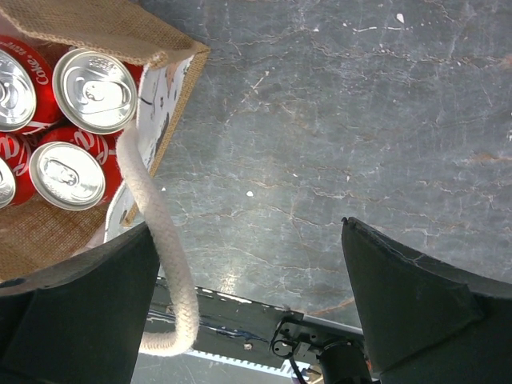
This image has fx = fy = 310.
Horizontal alignment with the bag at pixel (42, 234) requires moving which way, left or right? Answer: left
For the red Coca-Cola can at pixel (17, 188), what's the left/right correction for the gripper? (in centimeters) Roughly is fine. Just the number. Positive means right. Answer: -17
Camera distance of the red Coca-Cola can at pixel (17, 188)? (in centimeters) Roughly is fine. Just the number. Answer: 23
Approach-axis distance from fingertips to the bag, please. (in centimeters) Roughly is fine. Just the number. Answer: 6
